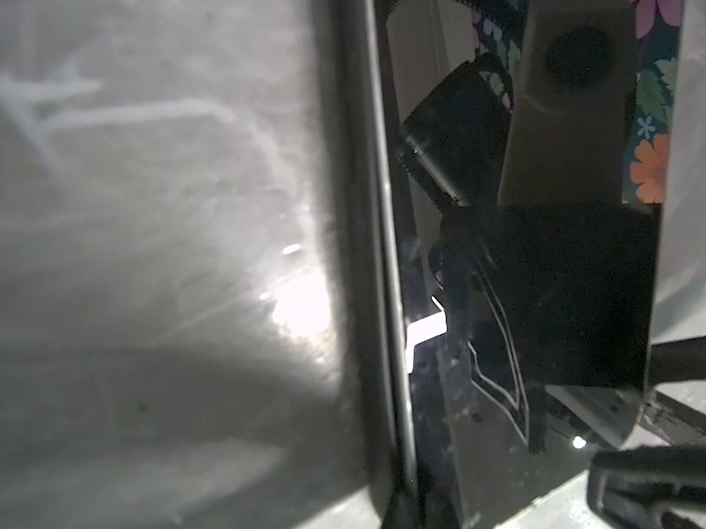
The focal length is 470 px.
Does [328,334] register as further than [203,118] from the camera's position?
Yes

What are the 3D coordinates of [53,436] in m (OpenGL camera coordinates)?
(-0.040, -0.022, -0.073)

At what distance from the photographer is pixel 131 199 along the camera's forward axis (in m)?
0.068

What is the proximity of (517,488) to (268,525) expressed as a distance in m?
0.070

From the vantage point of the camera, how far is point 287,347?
8.5cm

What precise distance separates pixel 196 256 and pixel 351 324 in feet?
0.099

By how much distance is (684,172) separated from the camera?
12.8 centimetres

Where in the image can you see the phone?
(542, 287)

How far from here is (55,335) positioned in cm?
6.9

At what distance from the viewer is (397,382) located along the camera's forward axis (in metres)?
0.095

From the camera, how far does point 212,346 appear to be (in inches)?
3.12

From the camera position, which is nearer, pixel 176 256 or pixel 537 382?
pixel 176 256

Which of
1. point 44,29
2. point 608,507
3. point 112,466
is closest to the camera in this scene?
point 44,29

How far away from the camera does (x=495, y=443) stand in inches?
4.38

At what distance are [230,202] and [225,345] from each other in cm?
2.2

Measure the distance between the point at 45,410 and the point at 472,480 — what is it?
86 mm

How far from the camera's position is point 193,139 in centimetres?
6.8

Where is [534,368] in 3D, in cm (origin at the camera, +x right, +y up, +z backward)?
(4.1, -2.2, -10.2)
